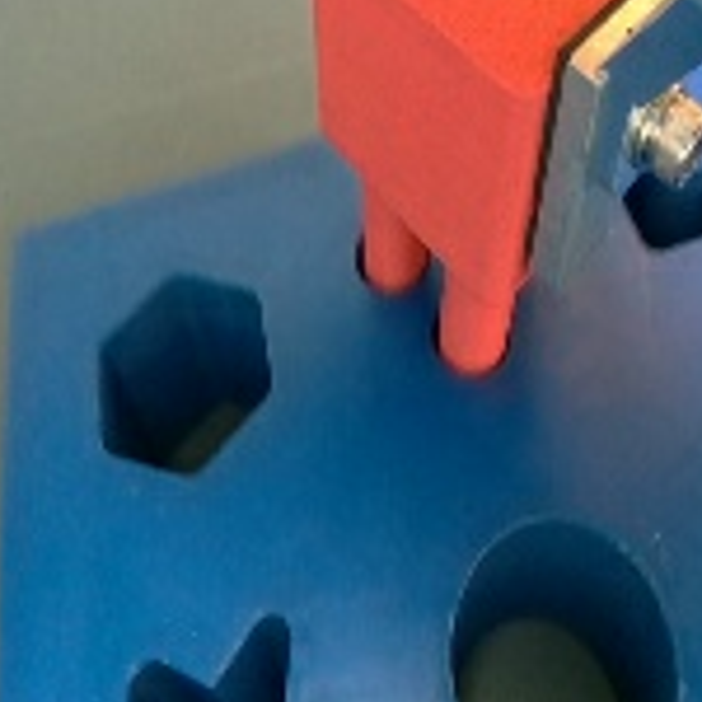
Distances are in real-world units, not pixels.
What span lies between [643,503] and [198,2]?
0.250 m

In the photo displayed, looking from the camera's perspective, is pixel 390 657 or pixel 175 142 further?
pixel 175 142

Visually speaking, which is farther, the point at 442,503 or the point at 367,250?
the point at 367,250

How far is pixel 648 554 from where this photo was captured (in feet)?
0.487

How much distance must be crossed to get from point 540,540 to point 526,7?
0.086 meters

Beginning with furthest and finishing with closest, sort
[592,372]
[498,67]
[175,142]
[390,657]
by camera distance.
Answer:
[175,142], [592,372], [390,657], [498,67]

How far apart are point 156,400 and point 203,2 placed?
0.538 ft

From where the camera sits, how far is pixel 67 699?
152 millimetres

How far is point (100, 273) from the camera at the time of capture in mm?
195

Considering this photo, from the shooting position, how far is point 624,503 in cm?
15.3

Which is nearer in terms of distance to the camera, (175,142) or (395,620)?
(395,620)

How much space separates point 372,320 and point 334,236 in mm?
23

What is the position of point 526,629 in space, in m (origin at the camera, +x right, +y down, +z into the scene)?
(0.046, 0.055, 0.194)

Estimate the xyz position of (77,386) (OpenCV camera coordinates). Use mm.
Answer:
(-65, 6, 181)

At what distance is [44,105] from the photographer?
0.299 meters

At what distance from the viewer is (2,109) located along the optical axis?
0.301 m

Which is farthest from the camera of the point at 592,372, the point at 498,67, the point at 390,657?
the point at 592,372

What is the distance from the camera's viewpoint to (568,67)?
111 millimetres

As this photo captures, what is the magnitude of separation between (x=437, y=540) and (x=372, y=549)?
0.014 m

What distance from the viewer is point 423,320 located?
0.178 meters

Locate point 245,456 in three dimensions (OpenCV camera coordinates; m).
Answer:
(-0.023, 0.017, 0.169)

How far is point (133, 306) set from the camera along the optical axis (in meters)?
0.189
